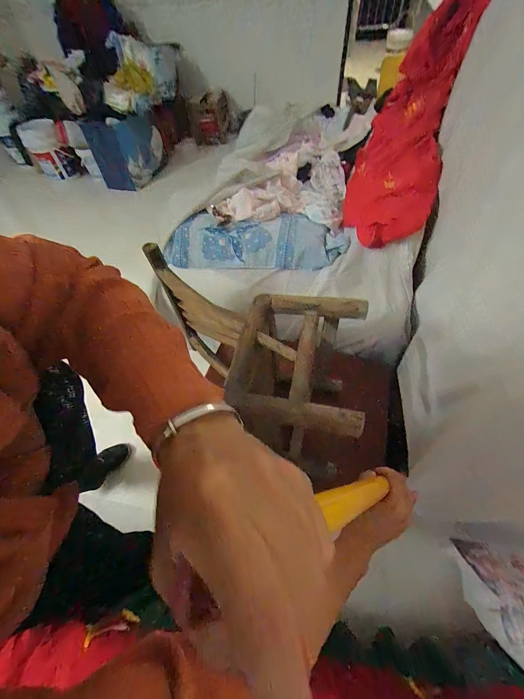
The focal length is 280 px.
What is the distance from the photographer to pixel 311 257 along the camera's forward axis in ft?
2.999

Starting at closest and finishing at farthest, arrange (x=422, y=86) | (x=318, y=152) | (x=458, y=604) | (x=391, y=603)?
(x=458, y=604) → (x=391, y=603) → (x=422, y=86) → (x=318, y=152)

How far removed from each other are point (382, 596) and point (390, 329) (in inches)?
30.43

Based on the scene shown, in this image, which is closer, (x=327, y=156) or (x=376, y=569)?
(x=376, y=569)

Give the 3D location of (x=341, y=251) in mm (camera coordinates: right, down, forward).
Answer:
(257, -315, 915)

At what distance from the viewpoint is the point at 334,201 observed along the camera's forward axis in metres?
1.320

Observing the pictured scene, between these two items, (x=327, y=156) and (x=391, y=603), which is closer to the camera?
(x=391, y=603)

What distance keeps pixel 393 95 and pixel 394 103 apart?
0.055 metres

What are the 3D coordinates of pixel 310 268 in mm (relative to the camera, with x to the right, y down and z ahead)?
(159, -264, 924)

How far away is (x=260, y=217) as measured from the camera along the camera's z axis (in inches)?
39.20

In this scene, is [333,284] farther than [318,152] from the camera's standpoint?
No

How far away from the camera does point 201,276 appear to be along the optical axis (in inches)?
38.95

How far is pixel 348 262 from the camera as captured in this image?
2.965 ft

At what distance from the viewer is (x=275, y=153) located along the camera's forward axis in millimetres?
1520

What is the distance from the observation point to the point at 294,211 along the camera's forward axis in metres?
1.053

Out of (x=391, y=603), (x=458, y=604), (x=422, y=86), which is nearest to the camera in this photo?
(x=458, y=604)

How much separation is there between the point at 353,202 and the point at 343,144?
751mm

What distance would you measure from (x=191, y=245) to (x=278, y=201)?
375 mm

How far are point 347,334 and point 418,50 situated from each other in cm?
100.7

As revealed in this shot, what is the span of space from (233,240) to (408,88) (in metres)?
0.766

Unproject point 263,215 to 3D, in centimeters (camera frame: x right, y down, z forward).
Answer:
(0.6, -47.3, 100.1)

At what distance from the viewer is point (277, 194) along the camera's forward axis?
1.108 m

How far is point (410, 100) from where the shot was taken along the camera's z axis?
930mm
